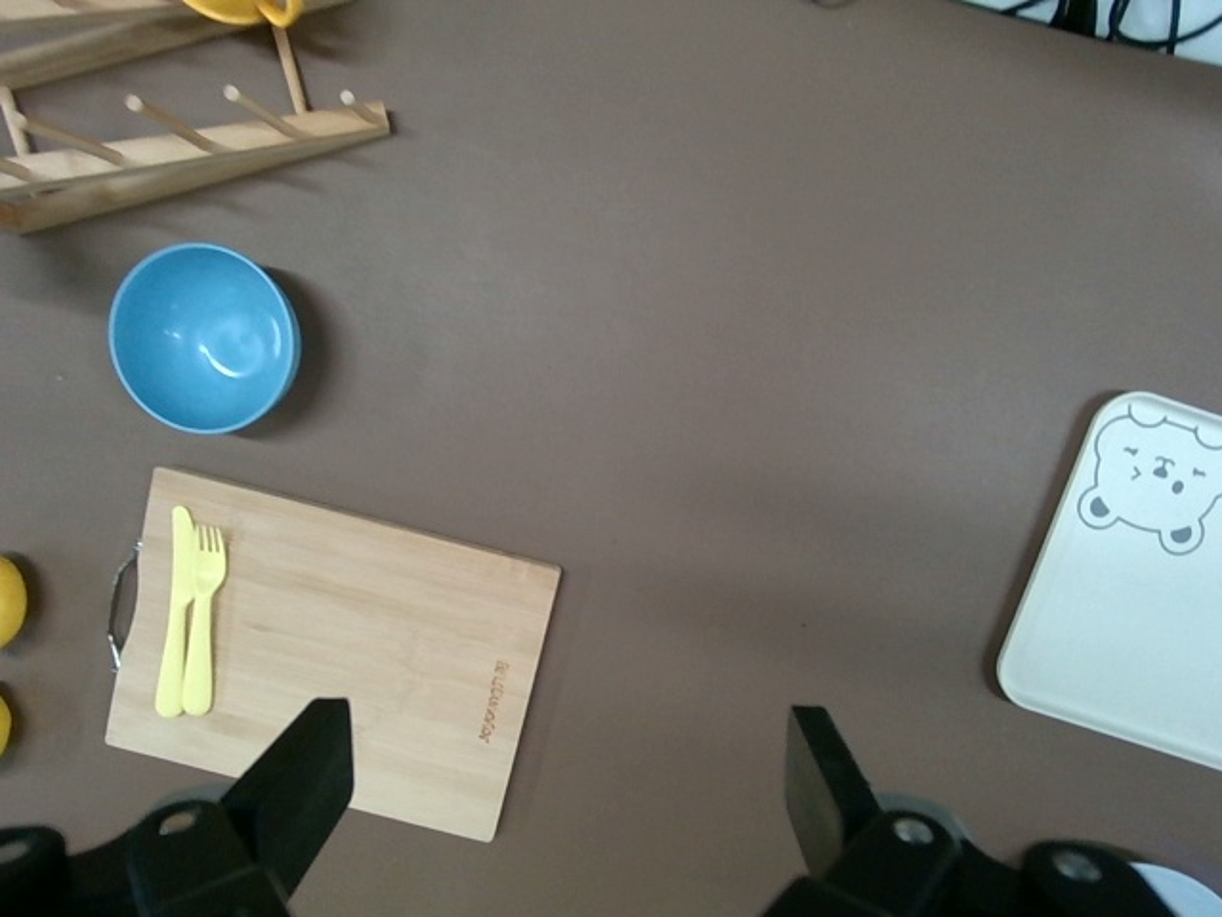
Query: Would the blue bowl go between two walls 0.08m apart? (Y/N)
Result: N.
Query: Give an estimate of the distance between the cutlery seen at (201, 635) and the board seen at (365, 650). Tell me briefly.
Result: They're about 0.129m apart.
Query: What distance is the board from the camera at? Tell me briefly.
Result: 0.584m, roughly.
